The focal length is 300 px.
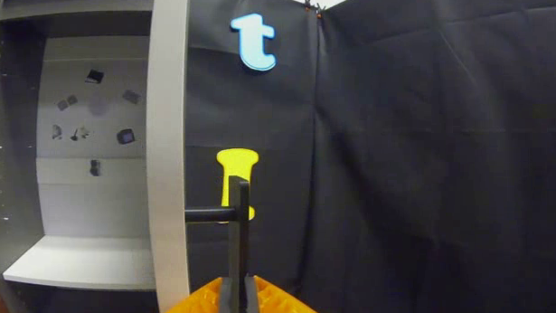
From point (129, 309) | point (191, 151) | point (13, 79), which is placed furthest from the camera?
point (191, 151)

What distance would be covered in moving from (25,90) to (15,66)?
0.260 ft

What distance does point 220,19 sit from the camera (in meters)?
0.867

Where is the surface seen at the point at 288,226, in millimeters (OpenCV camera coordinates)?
(43, 283, 1023)

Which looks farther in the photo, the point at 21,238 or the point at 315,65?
the point at 315,65

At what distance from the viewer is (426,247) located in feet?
2.386

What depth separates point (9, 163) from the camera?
1.338 ft

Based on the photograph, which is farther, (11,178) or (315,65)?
(315,65)

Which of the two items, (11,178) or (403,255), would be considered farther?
(403,255)

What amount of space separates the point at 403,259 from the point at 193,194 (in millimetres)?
682

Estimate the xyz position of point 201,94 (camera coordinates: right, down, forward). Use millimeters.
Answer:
(-229, -216, 857)

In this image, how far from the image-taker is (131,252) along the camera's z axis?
569 mm

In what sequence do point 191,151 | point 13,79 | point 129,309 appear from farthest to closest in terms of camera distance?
point 191,151
point 129,309
point 13,79

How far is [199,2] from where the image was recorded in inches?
32.76

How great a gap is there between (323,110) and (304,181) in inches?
11.57

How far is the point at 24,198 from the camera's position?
46.6 cm

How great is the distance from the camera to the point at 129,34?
60.5cm

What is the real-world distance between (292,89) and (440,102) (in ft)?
1.644

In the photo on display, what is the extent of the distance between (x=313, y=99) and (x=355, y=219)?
497 millimetres

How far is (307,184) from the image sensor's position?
1.042m

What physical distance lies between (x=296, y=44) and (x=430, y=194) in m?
0.721

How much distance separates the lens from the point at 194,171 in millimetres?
865

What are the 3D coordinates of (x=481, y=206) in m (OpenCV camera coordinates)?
(0.508, 0.140, 0.597)
